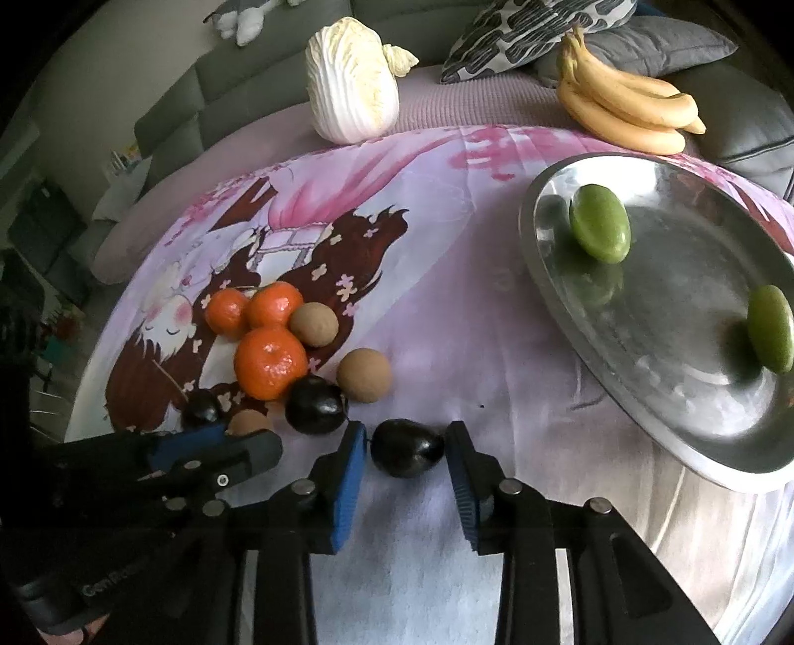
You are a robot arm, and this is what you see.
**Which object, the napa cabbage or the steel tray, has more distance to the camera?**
The napa cabbage

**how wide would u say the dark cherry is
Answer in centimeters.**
~3.0 centimetres

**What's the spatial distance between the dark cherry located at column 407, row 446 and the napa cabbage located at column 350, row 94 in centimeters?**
~37.2 centimetres

